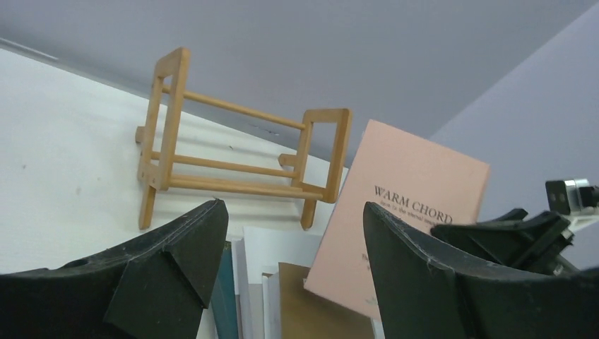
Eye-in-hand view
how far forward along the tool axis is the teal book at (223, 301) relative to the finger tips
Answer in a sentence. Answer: Ignoring sideways offset, the teal book at (223, 301) is ahead of the fingertips along the gripper's axis by 40 mm.
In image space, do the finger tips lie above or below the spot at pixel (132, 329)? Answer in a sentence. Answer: In the image, the finger tips are above the spot at pixel (132, 329).
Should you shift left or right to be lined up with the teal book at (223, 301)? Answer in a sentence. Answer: To center on the teal book at (223, 301), the arm must translate left.
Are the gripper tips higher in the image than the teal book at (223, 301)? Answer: Yes.
